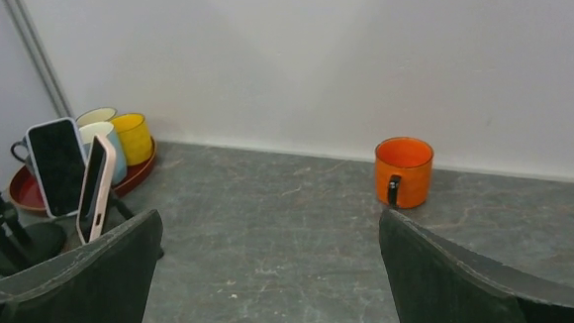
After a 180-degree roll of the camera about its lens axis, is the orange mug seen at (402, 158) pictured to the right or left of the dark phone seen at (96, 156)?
Left.
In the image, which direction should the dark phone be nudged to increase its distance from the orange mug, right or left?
Left.
